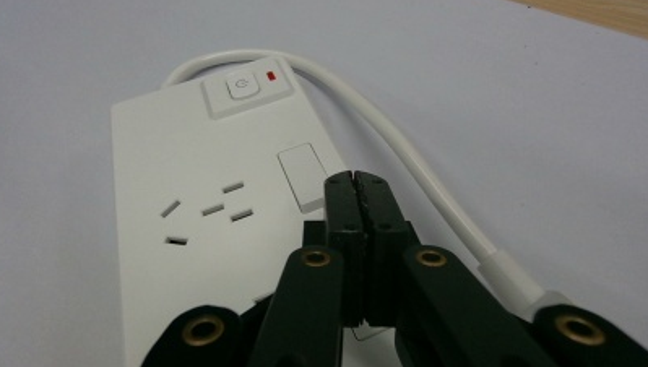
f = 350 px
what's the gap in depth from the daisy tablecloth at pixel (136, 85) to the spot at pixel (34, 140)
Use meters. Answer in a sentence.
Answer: I'd need a view that shows the daisy tablecloth, and this one doesn't.
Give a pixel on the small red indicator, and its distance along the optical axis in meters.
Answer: (273, 75), 0.161 m
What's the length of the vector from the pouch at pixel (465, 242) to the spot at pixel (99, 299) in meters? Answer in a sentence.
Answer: I can't tell, because I don't see any pouch.
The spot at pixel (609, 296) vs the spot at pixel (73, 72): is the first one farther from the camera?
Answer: no
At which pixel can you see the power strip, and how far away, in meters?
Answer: (198, 228), 0.120 m
